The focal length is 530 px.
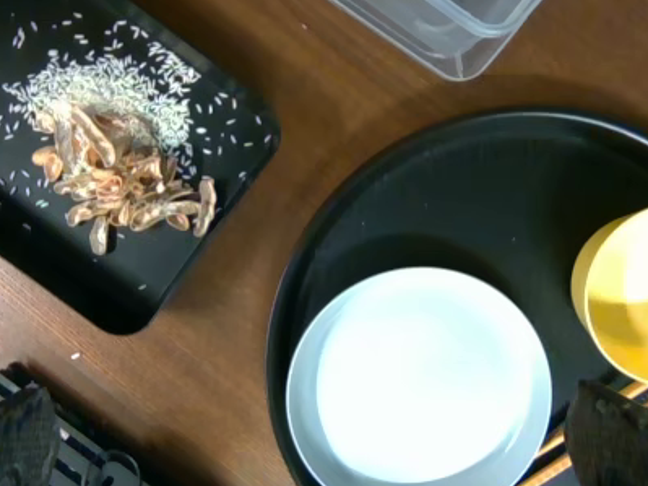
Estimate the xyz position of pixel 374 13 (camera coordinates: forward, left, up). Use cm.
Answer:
(36.5, -3.5, 16.1)

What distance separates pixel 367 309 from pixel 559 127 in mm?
186

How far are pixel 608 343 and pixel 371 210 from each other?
0.185 meters

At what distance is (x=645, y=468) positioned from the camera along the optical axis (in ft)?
0.246

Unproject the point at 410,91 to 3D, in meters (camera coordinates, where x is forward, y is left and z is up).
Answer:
(0.376, -0.062, 0.108)

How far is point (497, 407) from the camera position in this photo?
15.55 inches

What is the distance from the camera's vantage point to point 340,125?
37.8 cm

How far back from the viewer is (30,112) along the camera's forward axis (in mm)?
372

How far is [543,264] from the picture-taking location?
386 millimetres

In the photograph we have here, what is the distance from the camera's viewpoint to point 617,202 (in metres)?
0.381

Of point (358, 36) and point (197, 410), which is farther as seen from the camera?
point (197, 410)

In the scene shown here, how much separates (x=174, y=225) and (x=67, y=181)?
0.083 m

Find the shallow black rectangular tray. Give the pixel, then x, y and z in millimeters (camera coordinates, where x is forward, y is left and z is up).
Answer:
(145,283), at (388, 132, -30)

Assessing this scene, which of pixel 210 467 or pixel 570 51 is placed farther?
pixel 210 467

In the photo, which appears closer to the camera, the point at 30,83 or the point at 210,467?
the point at 30,83

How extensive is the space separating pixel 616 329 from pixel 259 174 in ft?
0.916

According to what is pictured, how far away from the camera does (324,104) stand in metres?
0.376

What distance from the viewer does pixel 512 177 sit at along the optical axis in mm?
379
